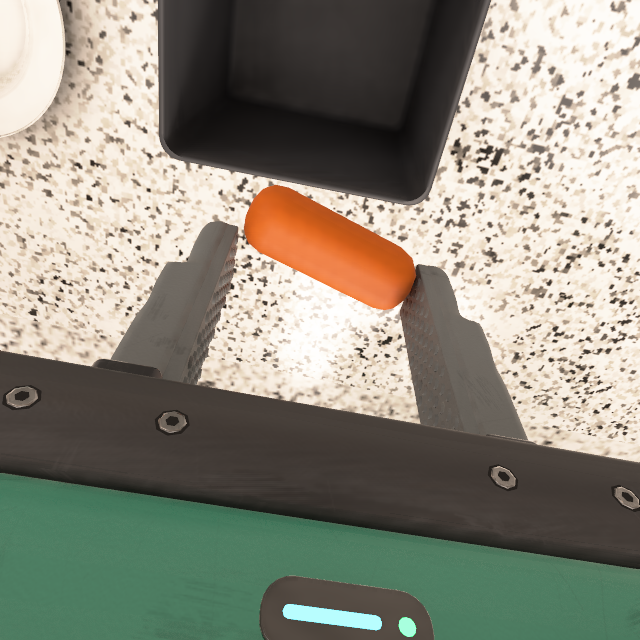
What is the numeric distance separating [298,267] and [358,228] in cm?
2.2

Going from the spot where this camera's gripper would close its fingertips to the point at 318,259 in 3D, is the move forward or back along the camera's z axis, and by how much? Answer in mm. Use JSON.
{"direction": "back", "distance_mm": 19}

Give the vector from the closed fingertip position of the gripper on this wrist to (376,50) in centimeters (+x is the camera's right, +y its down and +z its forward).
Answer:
(3.5, -15.5, 15.1)

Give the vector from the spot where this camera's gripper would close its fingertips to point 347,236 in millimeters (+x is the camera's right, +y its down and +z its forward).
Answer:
(7, -8, -19)

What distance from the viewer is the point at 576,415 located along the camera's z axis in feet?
1.59

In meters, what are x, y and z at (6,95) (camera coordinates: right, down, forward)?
(-0.210, -0.150, 0.332)

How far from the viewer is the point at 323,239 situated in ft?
0.47

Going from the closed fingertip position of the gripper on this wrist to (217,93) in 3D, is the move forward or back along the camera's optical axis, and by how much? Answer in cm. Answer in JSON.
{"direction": "forward", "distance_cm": 14.9}

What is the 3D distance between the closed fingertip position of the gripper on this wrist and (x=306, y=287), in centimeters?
25.9

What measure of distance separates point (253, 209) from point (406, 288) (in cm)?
5.1

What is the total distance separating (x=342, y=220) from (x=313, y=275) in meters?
0.02

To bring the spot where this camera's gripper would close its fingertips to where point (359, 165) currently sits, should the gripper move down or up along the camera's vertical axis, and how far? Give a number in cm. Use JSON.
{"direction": "up", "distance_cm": 6.8}

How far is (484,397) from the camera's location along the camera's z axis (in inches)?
4.36

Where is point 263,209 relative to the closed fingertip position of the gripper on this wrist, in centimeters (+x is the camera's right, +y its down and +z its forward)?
(-1.7, -1.5, -2.4)

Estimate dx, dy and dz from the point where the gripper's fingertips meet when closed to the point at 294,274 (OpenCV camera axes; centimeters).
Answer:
(-2.2, -2.2, 25.2)

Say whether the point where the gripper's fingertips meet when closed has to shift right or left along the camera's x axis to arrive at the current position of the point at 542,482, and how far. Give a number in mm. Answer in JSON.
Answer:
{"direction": "right", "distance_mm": 34}

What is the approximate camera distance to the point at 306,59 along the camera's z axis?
32.1cm

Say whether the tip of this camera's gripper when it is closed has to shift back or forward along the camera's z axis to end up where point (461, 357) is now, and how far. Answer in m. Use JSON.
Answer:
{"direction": "back", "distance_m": 0.042}

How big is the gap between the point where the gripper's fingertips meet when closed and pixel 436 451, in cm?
9.6

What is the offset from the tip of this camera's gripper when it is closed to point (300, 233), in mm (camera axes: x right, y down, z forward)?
(-7, -8, -22)
